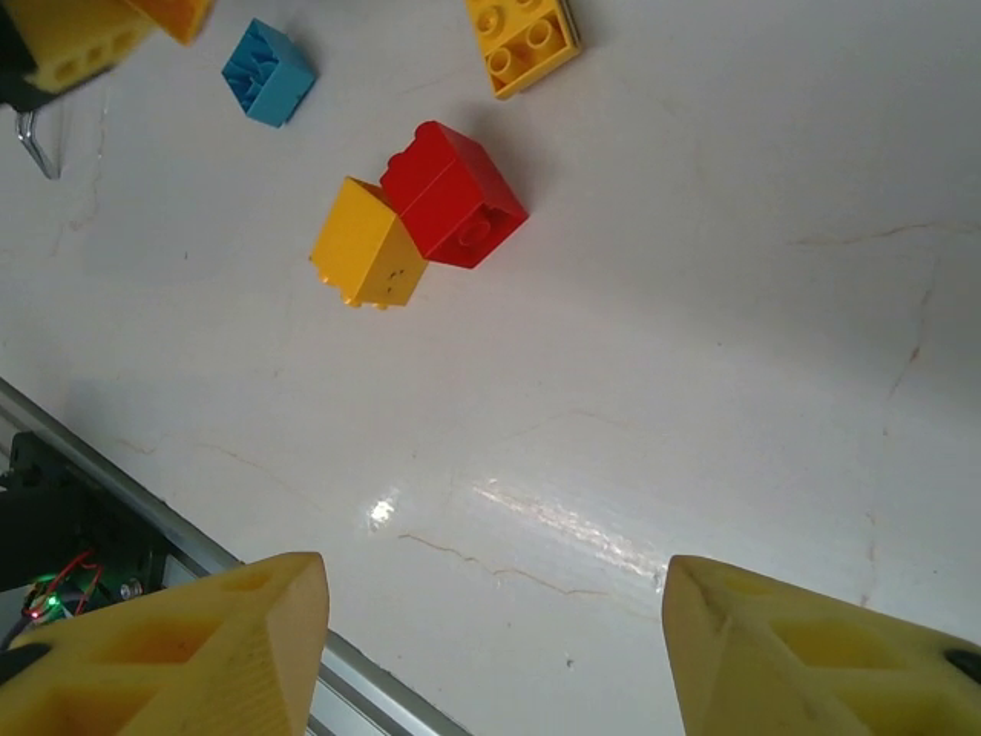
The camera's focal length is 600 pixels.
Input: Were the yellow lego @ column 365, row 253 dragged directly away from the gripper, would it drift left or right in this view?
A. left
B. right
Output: A.
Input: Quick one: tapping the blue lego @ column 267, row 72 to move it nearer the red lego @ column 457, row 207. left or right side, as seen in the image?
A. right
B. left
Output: B.
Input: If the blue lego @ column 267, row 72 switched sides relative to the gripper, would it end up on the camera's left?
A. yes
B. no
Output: B.
